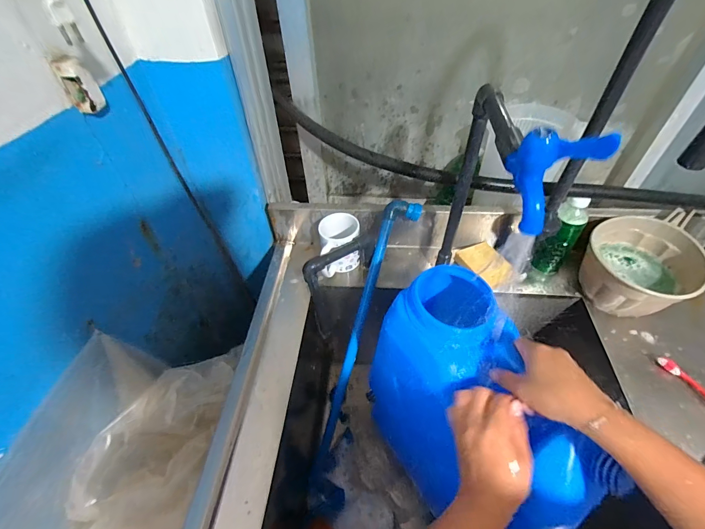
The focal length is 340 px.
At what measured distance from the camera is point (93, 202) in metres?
0.470

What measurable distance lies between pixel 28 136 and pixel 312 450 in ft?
2.389

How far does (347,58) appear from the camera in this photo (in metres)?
0.607

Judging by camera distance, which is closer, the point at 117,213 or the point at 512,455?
the point at 512,455

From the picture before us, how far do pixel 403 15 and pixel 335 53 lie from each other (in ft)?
0.422

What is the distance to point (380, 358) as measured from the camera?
56.5cm

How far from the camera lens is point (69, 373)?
439 millimetres

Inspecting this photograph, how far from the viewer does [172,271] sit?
2.117 ft

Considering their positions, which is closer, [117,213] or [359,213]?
[117,213]

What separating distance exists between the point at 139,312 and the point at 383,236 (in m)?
0.446

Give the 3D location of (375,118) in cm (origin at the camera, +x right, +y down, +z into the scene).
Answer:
(4.5, -29.5, 68.4)

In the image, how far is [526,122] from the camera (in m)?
0.627

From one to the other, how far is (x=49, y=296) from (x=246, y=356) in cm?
28.1

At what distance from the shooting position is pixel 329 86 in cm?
64.4

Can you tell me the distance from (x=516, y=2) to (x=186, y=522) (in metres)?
0.866

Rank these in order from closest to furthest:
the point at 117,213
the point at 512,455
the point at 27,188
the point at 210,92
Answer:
the point at 512,455
the point at 27,188
the point at 117,213
the point at 210,92

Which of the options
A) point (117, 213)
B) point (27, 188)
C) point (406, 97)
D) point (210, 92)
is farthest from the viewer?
point (406, 97)

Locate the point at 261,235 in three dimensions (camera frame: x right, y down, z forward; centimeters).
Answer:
(-21.4, -6.8, 79.8)

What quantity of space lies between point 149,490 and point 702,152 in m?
0.702

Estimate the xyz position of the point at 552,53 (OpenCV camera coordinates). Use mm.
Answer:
(336, -354, 568)

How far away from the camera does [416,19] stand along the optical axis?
21.64 inches

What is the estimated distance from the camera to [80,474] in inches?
18.54

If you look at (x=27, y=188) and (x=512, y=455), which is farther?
(x=27, y=188)
